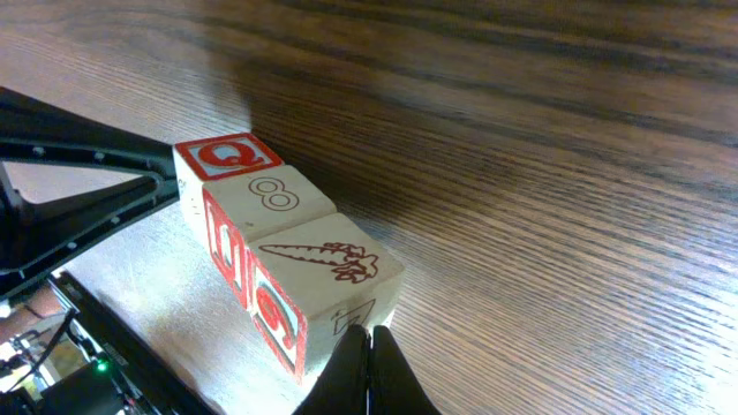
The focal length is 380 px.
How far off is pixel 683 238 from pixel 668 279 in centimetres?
1.0

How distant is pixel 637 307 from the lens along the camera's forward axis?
0.087m

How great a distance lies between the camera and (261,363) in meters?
0.229

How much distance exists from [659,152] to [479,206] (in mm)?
41

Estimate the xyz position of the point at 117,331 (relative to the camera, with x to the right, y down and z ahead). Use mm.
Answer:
(-283, 142, 421)

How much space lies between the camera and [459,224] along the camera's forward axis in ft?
0.350

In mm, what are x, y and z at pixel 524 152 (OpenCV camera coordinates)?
(38, -13, 89)

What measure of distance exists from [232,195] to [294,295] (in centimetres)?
4.3

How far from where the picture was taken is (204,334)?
0.883ft

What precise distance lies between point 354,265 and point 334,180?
44 millimetres

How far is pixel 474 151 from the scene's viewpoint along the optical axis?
96mm

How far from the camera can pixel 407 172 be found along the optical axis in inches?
4.36

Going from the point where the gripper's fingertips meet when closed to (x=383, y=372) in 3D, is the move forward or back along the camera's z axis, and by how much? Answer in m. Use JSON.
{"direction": "back", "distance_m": 0.027}

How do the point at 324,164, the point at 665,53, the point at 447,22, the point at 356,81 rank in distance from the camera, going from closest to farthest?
the point at 665,53 < the point at 447,22 < the point at 356,81 < the point at 324,164

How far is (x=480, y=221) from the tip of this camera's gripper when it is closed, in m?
0.045

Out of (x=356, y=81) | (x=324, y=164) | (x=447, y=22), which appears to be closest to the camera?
(x=447, y=22)

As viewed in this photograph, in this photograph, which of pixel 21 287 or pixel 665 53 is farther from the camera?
pixel 21 287

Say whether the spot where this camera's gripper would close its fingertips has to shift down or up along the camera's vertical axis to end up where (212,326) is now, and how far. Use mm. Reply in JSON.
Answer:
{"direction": "down", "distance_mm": 47}

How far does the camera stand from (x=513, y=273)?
10.2 cm

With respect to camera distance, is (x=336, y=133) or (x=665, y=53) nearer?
(x=665, y=53)

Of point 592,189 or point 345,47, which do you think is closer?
point 592,189

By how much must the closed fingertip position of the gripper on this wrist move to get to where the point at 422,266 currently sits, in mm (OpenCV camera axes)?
(19, -15, 26)

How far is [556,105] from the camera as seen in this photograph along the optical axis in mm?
81

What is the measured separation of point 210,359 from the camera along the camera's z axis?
28.2 cm

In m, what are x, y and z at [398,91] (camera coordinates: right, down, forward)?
(0.009, -0.032, 0.103)

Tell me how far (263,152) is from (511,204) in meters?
0.085

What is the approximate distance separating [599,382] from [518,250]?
4.2 centimetres
